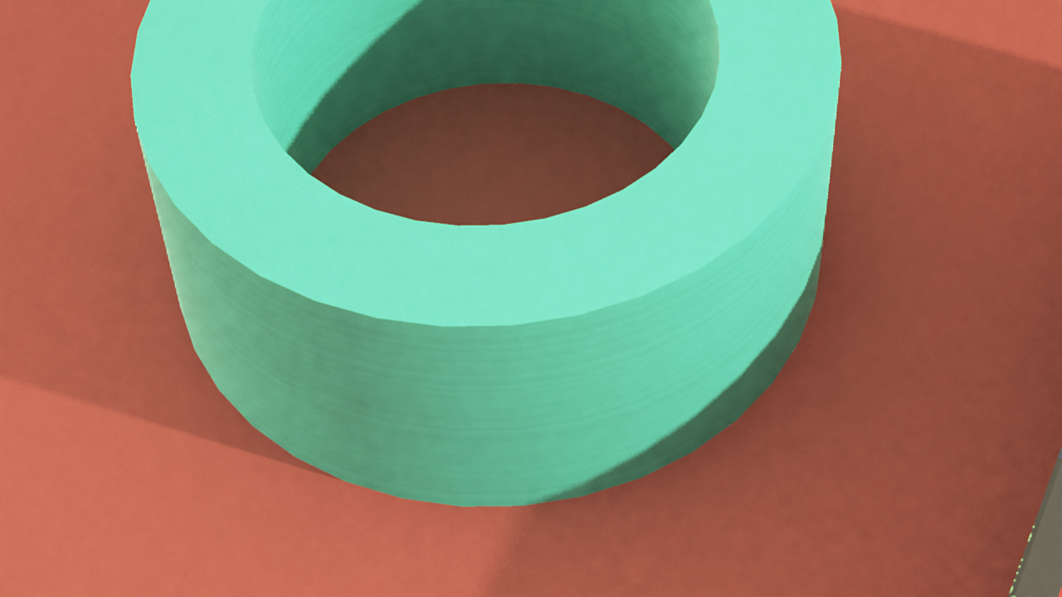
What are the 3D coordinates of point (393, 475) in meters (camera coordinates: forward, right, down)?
(0.372, -0.022, 0.029)

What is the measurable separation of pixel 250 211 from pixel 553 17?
0.293 ft

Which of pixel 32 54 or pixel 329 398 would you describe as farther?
pixel 32 54

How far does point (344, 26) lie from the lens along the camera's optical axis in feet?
1.338

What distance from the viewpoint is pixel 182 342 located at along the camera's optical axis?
398mm

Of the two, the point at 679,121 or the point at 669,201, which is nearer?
the point at 669,201

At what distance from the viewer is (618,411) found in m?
0.361

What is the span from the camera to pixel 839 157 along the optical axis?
0.420 meters

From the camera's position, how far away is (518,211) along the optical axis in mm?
415

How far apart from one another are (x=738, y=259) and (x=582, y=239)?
2.4cm

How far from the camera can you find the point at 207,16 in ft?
1.246

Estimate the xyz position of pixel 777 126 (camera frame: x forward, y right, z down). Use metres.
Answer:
(0.360, 0.039, -0.027)

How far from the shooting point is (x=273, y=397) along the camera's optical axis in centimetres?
37.2

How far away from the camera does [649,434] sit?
1.211 ft

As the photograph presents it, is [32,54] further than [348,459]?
Yes

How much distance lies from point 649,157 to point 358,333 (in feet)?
0.315

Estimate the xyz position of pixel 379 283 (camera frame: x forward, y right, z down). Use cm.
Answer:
(34.3, -2.3, -0.2)

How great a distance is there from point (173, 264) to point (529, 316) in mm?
72

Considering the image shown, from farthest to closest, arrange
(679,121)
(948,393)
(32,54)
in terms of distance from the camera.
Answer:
(32,54), (679,121), (948,393)

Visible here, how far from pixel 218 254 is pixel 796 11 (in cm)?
10.3

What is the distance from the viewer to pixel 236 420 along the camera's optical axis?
38.8 centimetres

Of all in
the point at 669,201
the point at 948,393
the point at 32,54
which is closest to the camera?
the point at 669,201

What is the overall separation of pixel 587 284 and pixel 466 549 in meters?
0.054
